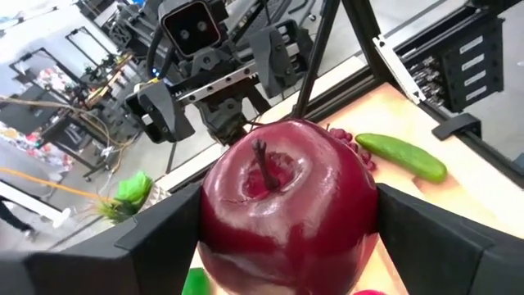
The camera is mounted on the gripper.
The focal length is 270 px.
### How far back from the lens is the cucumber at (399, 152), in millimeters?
405 mm

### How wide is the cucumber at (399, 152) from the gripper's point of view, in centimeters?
3.6 cm

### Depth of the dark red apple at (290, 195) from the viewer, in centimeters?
8.5 cm

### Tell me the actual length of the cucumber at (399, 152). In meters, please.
0.145 m

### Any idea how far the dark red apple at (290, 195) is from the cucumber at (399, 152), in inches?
14.8 in

